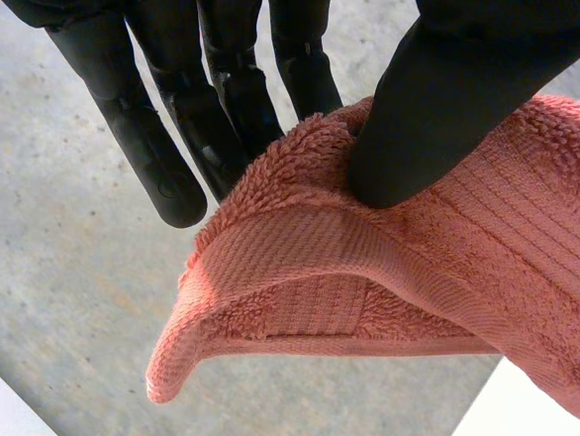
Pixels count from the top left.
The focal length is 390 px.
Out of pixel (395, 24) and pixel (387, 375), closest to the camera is pixel (387, 375).
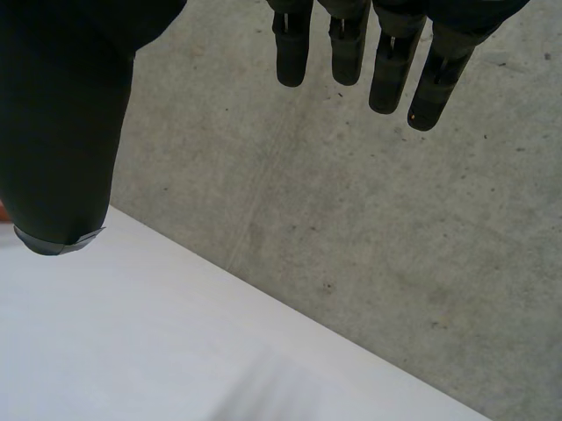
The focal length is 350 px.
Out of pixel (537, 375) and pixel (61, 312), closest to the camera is pixel (61, 312).
